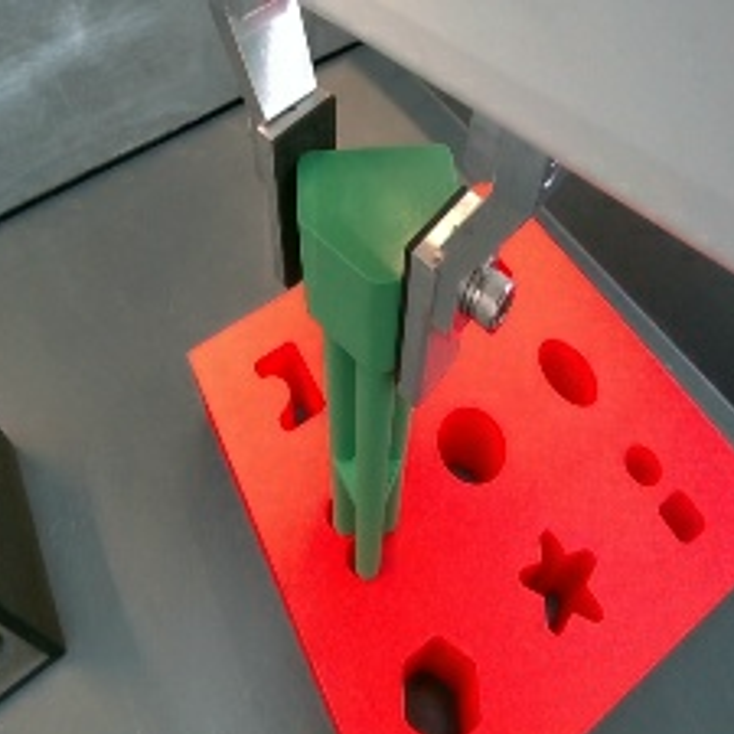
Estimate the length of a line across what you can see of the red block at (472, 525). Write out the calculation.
Actual span ≈ 23.3 cm
Opposite edges: (284, 603), (713, 428)
Span in the image = √((713 − 284)² + (603 − 428)²) = 463 px
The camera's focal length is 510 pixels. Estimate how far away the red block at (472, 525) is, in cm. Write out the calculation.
Depth = focal length × actual span ÷ span in the image = 510 × 23.3 ÷ 463 = 25.7 cm
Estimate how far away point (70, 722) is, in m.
0.260
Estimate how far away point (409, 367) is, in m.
0.130
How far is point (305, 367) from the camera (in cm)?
29.2
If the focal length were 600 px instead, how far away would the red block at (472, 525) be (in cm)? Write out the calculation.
Depth = focal length × actual span ÷ span in the image = 600 × 23.3 ÷ 463 = 30.2 cm
